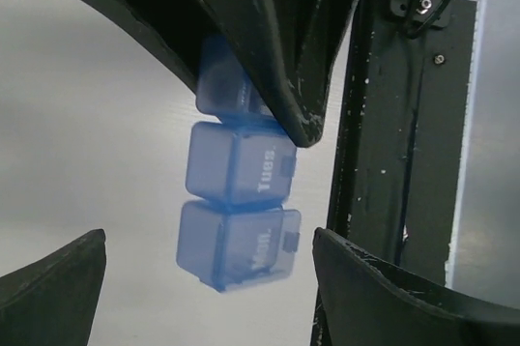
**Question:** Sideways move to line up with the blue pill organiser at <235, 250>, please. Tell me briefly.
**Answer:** Roughly 0.9 centimeters right.

